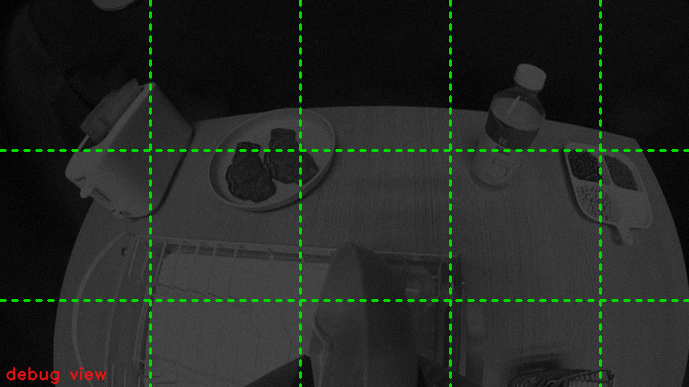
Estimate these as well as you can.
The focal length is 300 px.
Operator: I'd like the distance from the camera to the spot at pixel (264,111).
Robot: approx. 65.8 cm
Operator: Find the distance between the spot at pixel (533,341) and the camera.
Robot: approx. 24.5 cm
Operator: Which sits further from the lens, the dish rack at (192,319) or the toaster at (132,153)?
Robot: the toaster
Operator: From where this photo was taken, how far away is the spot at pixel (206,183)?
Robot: approx. 44.3 cm
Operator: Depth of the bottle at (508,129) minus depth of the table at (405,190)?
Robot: approx. -11.5 cm
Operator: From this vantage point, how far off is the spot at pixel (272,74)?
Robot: approx. 55.8 cm
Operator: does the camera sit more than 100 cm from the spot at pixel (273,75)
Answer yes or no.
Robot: no
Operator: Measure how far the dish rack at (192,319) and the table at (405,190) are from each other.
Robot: approx. 32.9 cm
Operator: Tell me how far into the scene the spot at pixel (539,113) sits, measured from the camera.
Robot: approx. 24.8 cm
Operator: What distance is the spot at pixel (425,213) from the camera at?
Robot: approx. 35.9 cm
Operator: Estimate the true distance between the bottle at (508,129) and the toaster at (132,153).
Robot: approx. 47.8 cm
